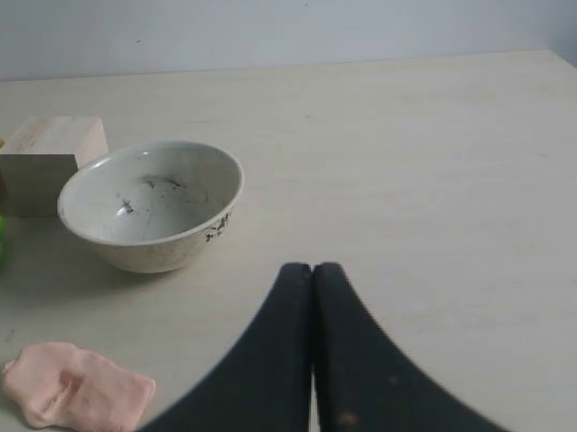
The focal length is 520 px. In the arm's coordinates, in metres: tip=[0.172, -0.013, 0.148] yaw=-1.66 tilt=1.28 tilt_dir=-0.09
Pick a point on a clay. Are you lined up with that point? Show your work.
Clay: pixel (64, 384)
Where the gripper would land if lowered straight down: below the image
Error right in the image ≈ -0.133 m
Error up in the image ≈ 0.081 m
Image right, in the arm's axes = (cos(yaw), sin(yaw)) = (cos(-1.66), sin(-1.66)) = (-0.089, -0.996)
Image up, in the arm's axes = (-sin(yaw), cos(yaw)) = (0.996, -0.089)
Move = error right * image right + error up * image up = -0.133 * (-0.089, -0.996) + 0.081 * (0.996, -0.089) = (0.093, 0.125) m
Target = tip + move = (0.172, -0.013) + (0.093, 0.125) = (0.265, 0.112) m
Distance to move = sqrt(0.093^2 + 0.125^2) = 0.156 m
Lined up (within 0.02 m)? 0.156 >= 0.02, so no
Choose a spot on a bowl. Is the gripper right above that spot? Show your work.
Bowl: pixel (149, 203)
Where the gripper would land if lowered straight down: below the image
Error right in the image ≈ -0.126 m
Error up in the image ≈ 0.239 m
Image right, in the arm's axes = (cos(yaw), sin(yaw)) = (cos(-1.66), sin(-1.66)) = (-0.089, -0.996)
Image up, in the arm's axes = (-sin(yaw), cos(yaw)) = (0.996, -0.089)
Move = error right * image right + error up * image up = -0.126 * (-0.089, -0.996) + 0.239 * (0.996, -0.089) = (0.249, 0.104) m
Target = tip + move = (0.172, -0.013) + (0.249, 0.104) = (0.421, 0.091) m
Distance to move = sqrt(0.249^2 + 0.104^2) = 0.270 m
Lined up (within 0.02 m)? 0.270 >= 0.02, so no
